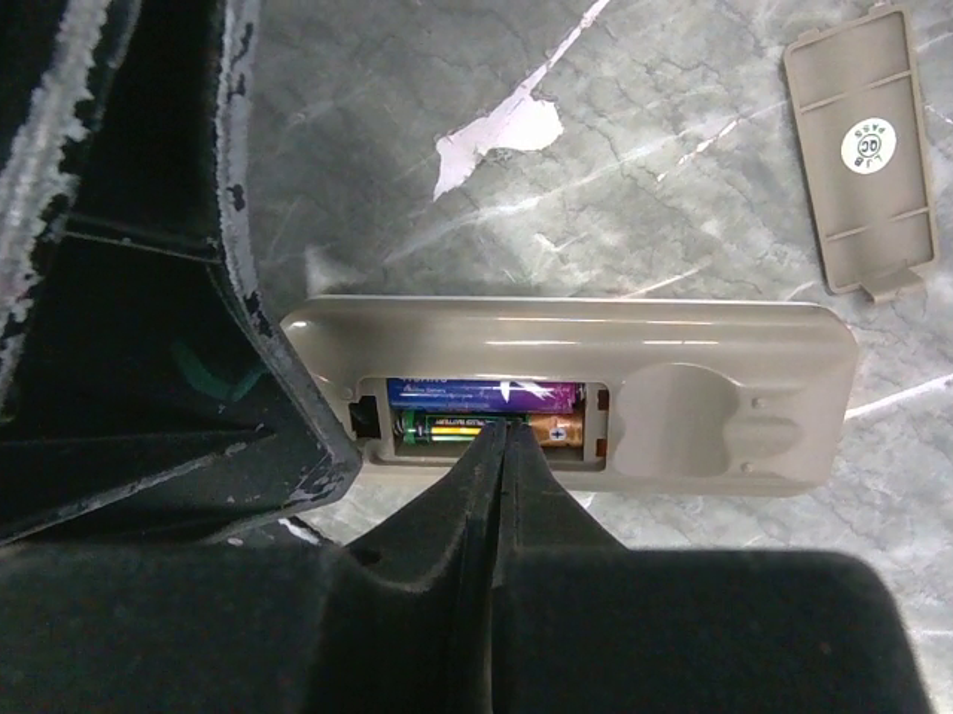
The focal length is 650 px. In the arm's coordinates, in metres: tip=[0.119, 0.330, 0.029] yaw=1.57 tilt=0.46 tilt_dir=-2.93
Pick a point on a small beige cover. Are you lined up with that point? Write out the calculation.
Small beige cover: pixel (850, 60)
Where the gripper would land: (518, 392)
Error right in the picture ≈ 0.069 m
Error up in the picture ≈ 0.079 m
Picture right, in the arm's axes = (cos(yaw), sin(yaw)) = (cos(1.57), sin(1.57)) = (0.001, 1.000)
Picture up, in the arm's axes = (-sin(yaw), cos(yaw)) = (-1.000, 0.001)
Move = error right × picture right + error up × picture up = 0.069 × (0.001, 1.000) + 0.079 × (-1.000, 0.001) = (-0.079, 0.069) m
Goal = tip + move = (0.119, 0.330) + (-0.079, 0.069) = (0.040, 0.399) m
Length of the move = √((-0.079)² + 0.069²) = 0.105 m
Lined up (within 0.02 m)? 0.105 ≥ 0.02, so no
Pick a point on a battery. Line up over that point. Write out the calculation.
Battery: pixel (434, 394)
Where the gripper would land: (518, 392)
Error right in the picture ≈ -0.016 m
Error up in the picture ≈ 0.010 m
Picture right, in the arm's axes = (cos(yaw), sin(yaw)) = (cos(1.57), sin(1.57)) = (0.001, 1.000)
Picture up, in the arm's axes = (-sin(yaw), cos(yaw)) = (-1.000, 0.001)
Move = error right × picture right + error up × picture up = -0.016 × (0.001, 1.000) + 0.010 × (-1.000, 0.001) = (-0.010, -0.016) m
Goal = tip + move = (0.119, 0.330) + (-0.010, -0.016) = (0.109, 0.314) m
Length of the move = √((-0.010)² + (-0.016)²) = 0.019 m
Lined up before the move (within 0.02 m)? 0.019 < 0.02, so yes
